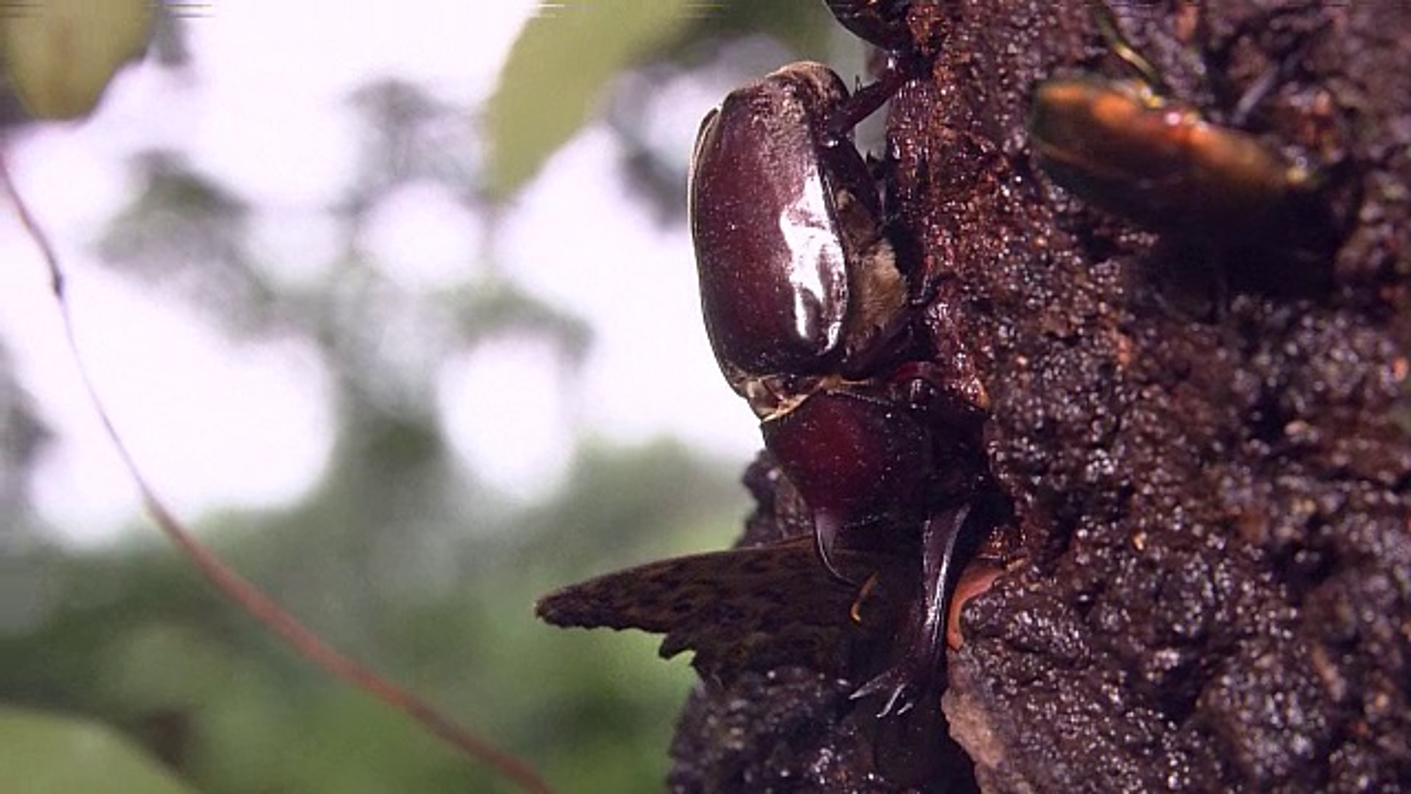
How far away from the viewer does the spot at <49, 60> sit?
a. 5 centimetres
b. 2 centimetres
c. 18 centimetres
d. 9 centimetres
c.
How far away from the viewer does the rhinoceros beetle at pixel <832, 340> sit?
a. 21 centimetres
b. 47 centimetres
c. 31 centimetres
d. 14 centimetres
d.
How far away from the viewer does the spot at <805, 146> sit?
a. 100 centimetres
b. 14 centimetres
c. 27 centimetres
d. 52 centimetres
b.
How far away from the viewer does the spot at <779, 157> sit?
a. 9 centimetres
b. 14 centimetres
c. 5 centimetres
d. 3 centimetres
b.
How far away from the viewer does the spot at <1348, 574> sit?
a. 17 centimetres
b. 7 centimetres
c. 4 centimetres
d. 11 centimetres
d.
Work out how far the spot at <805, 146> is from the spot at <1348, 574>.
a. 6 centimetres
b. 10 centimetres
a.
